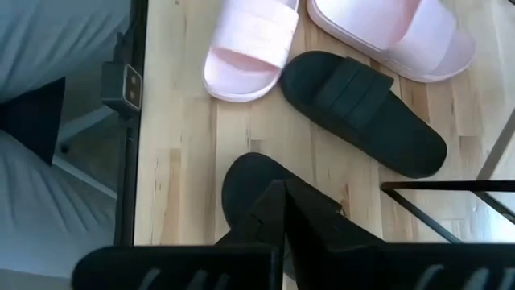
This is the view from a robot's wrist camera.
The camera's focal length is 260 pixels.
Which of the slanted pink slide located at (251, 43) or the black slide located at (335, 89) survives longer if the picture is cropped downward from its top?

The black slide.

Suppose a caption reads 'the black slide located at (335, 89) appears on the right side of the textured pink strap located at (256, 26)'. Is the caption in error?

No.

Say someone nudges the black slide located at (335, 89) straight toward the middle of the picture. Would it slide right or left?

Left.

